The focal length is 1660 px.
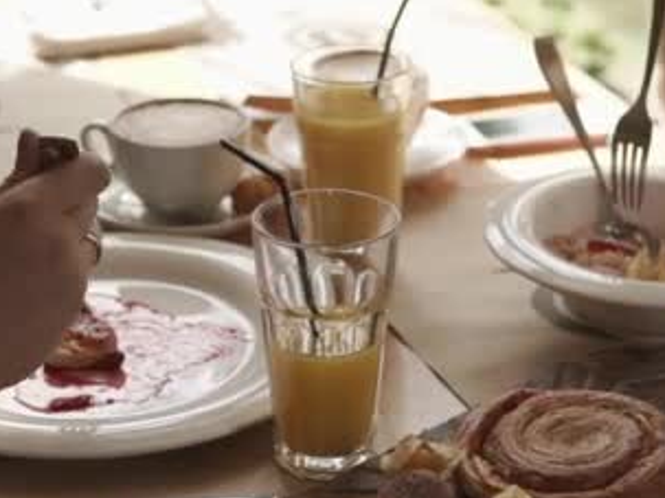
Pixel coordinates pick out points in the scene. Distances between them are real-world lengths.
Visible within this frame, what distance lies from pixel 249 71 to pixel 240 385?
0.68 meters

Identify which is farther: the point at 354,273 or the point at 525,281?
the point at 525,281

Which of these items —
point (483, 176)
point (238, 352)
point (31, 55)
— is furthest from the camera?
point (31, 55)

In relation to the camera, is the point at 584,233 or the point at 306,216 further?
the point at 584,233

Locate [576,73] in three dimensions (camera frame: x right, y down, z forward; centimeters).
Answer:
(25, -18, 173)

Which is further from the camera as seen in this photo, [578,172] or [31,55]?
[31,55]

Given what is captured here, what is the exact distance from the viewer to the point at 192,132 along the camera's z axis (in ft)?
4.51

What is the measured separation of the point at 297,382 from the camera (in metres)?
1.02

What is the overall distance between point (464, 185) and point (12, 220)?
2.02ft

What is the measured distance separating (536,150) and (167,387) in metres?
0.55

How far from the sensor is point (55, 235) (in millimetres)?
961

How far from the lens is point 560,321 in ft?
4.05

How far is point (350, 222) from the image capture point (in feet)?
3.58

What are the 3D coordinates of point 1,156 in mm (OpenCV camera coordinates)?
(-302, -84, 1527)

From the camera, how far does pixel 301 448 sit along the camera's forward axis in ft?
3.42

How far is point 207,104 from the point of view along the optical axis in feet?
4.63

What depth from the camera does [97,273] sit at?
4.20 feet

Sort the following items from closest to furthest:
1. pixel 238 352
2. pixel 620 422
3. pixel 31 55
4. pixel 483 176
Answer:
pixel 620 422 < pixel 238 352 < pixel 483 176 < pixel 31 55

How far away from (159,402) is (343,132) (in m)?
0.31

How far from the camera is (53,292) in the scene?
95cm

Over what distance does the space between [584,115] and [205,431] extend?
697mm

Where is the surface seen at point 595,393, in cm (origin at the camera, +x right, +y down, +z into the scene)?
(16, 9, 103)

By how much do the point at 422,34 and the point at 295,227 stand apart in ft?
2.70
